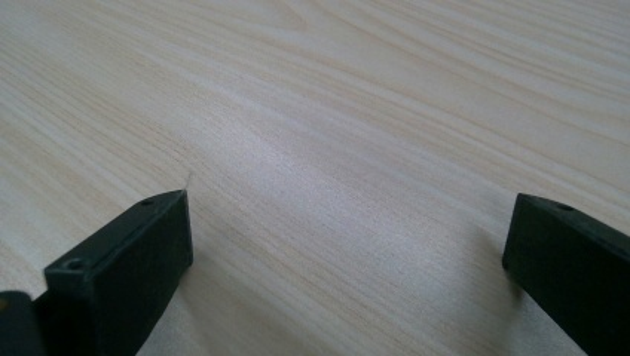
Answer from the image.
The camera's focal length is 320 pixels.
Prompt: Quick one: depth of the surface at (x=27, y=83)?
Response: It's 12.8 centimeters away.

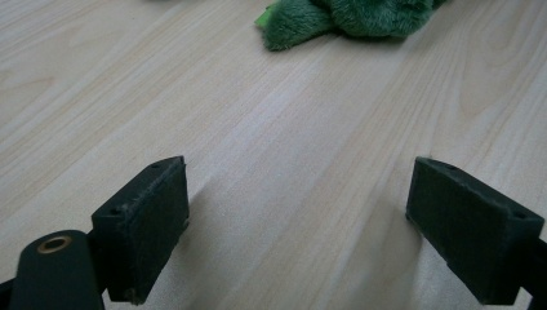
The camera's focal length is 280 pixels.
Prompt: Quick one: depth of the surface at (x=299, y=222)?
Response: It's 10.2 centimeters away.

